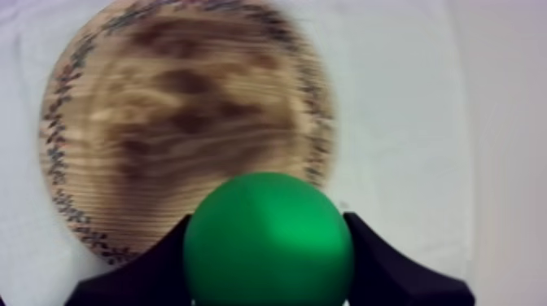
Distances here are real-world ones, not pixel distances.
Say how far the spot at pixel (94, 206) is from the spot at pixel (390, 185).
approx. 33.4 centimetres
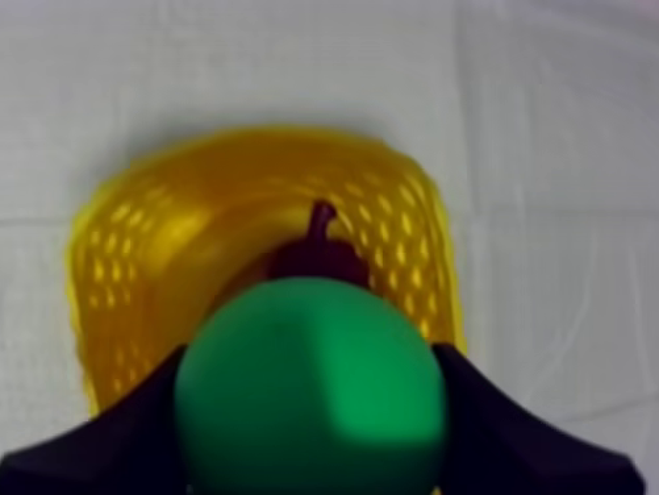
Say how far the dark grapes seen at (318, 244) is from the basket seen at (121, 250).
approx. 10.9 centimetres
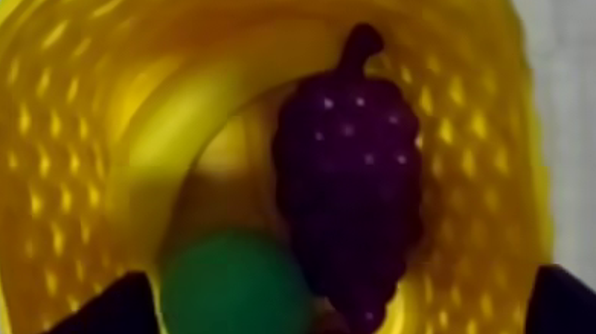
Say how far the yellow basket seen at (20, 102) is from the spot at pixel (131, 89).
approx. 6.6 centimetres
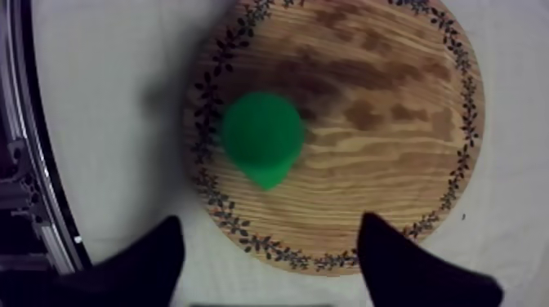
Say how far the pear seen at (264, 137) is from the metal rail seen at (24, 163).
approx. 23.8 centimetres
